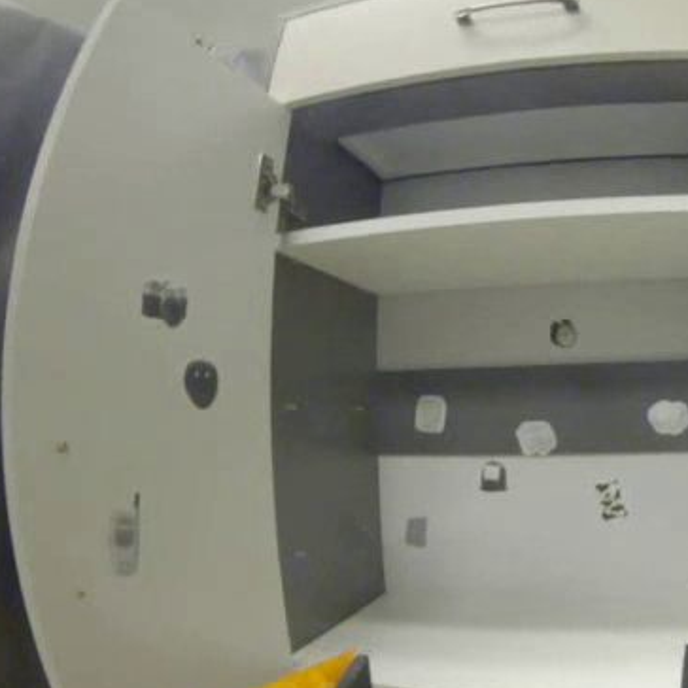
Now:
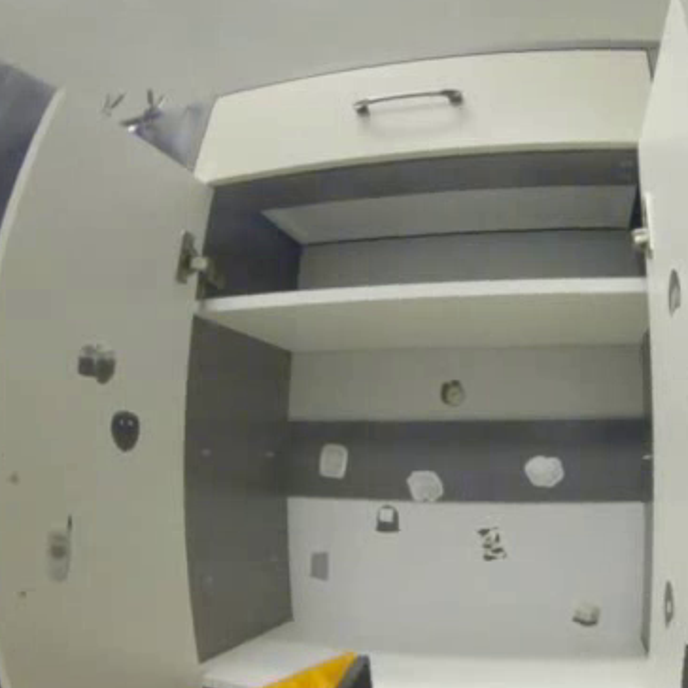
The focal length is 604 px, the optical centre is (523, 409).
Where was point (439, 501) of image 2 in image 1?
[551, 455]
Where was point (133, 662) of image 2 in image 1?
[217, 652]
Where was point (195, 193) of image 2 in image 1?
[271, 114]
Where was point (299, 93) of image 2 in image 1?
[386, 8]
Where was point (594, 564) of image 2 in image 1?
out of view
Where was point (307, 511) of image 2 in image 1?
[401, 471]
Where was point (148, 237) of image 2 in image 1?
[221, 159]
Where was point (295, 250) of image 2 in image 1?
[376, 186]
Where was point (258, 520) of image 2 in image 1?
[346, 484]
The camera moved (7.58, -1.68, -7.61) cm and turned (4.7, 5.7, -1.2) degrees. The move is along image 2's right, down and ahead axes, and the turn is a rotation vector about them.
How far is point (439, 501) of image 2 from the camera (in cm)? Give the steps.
Same point in image 1: (551, 455)
Lens distortion: too large to triangulate
Depth by eye ≈ 82.5 cm
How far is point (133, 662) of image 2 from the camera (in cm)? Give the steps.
Same point in image 1: (217, 652)
Lens distortion: too large to triangulate
Depth by eye ≈ 41.5 cm
